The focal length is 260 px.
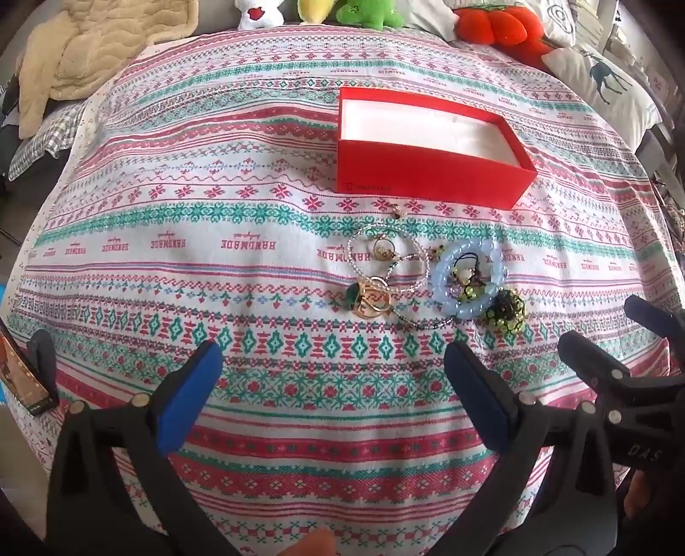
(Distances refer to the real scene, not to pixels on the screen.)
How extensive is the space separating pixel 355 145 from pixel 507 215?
0.168 meters

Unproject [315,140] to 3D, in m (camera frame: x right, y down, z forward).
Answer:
(-0.017, -0.134, 0.249)

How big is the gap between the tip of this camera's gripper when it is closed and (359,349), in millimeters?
39

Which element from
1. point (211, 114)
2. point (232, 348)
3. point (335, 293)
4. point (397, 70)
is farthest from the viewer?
point (397, 70)

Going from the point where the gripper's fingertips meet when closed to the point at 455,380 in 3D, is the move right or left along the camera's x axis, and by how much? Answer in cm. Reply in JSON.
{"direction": "right", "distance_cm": 5.1}

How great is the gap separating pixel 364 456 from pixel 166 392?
115mm

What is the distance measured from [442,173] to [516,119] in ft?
0.978

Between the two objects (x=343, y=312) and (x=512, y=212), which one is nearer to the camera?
(x=343, y=312)

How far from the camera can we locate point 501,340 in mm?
162

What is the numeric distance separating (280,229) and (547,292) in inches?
9.36

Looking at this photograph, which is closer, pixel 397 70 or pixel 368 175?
pixel 368 175

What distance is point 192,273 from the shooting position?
0.176 m

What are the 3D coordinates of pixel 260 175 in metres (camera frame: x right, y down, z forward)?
(-0.061, -0.081, 0.211)

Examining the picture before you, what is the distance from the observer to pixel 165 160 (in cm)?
21.4

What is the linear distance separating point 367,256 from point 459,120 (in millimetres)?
180

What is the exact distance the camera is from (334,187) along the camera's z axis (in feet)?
0.738

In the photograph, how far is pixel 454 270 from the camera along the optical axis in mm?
189

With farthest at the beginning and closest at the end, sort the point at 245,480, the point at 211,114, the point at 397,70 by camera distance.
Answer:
1. the point at 397,70
2. the point at 211,114
3. the point at 245,480

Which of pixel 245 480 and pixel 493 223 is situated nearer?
pixel 245 480

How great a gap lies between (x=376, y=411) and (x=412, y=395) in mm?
25

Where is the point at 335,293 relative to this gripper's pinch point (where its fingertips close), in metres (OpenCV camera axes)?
(0.003, -0.019, 0.048)

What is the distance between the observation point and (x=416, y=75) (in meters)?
0.309

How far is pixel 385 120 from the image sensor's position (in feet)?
0.701

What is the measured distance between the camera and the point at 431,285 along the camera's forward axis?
0.181m

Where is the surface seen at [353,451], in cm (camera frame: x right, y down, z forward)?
(1.3, 10.4, 12.5)

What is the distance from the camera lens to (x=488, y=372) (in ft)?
0.250

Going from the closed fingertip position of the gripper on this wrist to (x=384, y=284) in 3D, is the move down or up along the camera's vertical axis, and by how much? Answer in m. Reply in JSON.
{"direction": "up", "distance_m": 0.025}
